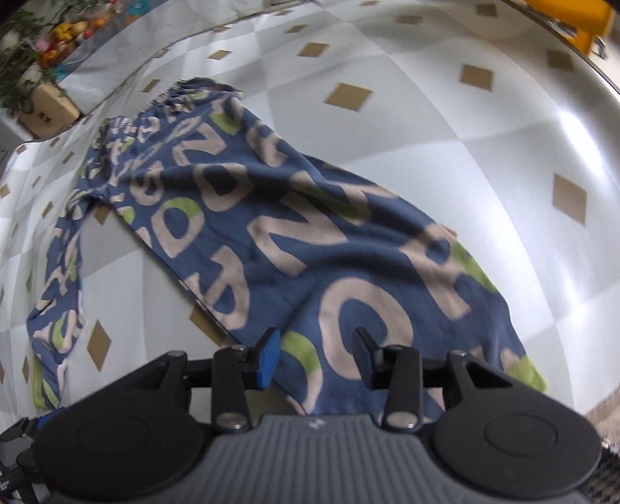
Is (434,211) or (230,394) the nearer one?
(230,394)

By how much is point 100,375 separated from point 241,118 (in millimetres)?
329

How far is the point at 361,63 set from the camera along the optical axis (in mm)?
307

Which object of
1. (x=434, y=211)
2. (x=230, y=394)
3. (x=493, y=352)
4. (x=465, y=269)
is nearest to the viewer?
(x=230, y=394)

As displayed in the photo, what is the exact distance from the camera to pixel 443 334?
0.592 feet

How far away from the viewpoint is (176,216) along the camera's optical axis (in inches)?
10.63

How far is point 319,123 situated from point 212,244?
16.1cm

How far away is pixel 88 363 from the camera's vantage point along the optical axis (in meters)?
0.246

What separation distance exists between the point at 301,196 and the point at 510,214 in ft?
0.592

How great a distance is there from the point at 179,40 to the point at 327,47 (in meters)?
0.528

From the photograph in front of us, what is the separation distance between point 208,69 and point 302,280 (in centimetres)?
51.6

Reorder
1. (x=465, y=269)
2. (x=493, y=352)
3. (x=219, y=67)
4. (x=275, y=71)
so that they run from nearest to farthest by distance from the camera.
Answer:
(x=493, y=352) < (x=465, y=269) < (x=275, y=71) < (x=219, y=67)

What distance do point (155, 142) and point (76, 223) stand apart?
0.175 m

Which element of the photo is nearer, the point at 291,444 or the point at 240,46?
the point at 291,444

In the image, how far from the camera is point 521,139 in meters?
0.222

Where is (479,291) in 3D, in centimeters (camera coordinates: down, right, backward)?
(1.7, 11.6, -18.4)

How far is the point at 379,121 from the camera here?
10.18 inches

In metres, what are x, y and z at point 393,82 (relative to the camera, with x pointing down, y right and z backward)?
(-0.218, 0.091, -0.281)

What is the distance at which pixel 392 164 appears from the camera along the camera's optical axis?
0.780ft

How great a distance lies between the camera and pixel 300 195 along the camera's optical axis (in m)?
0.235

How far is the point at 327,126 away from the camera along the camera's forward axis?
0.267 m

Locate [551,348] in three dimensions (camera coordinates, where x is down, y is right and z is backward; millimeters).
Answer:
(62, 179, -160)

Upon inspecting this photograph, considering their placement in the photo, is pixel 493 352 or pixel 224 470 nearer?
pixel 224 470
